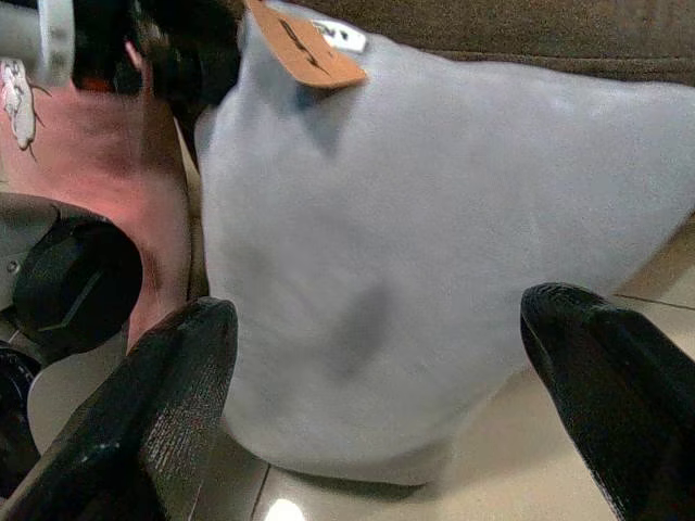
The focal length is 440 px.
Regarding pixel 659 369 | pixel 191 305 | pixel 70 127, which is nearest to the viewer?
pixel 659 369

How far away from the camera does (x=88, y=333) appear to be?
30.4 centimetres

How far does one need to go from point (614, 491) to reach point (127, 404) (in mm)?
79

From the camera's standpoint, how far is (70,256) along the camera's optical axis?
11.13 inches

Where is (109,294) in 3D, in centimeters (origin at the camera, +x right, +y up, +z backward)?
(-16.9, -2.7, -31.1)

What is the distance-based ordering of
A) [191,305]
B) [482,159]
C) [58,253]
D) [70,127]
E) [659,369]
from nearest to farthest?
[659,369]
[191,305]
[482,159]
[58,253]
[70,127]

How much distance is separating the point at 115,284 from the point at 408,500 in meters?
0.363

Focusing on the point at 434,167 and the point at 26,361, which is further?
the point at 26,361

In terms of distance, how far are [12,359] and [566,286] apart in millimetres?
334

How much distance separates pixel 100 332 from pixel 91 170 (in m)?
0.157

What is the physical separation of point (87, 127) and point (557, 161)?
1.167 feet

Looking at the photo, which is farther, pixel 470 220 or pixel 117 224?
pixel 117 224

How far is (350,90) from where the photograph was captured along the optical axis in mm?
197

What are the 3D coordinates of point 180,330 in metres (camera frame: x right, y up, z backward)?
(-0.030, -0.013, -0.079)

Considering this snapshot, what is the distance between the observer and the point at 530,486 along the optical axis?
459 mm

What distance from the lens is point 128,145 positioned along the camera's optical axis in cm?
38.5

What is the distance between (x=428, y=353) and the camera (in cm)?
24.7

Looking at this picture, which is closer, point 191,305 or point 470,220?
point 191,305

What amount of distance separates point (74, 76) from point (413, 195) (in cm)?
18.8

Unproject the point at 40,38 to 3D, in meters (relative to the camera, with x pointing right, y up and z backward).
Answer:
(-0.143, 0.102, -0.204)

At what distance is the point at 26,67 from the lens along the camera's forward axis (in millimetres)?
212

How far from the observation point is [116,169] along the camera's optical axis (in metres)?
0.393

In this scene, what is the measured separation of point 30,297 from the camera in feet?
0.889
